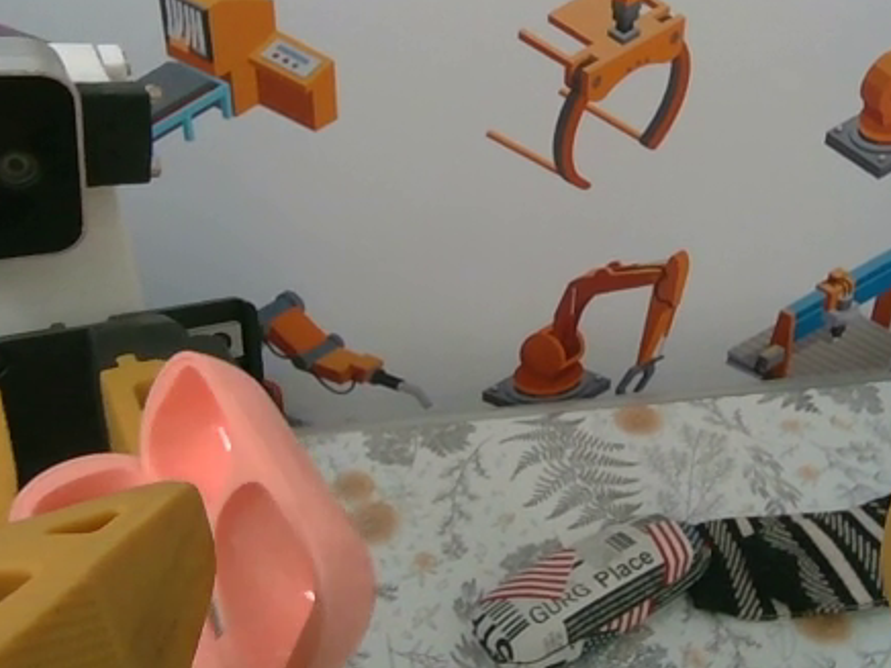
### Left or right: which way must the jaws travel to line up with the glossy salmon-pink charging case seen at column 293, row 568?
Left.

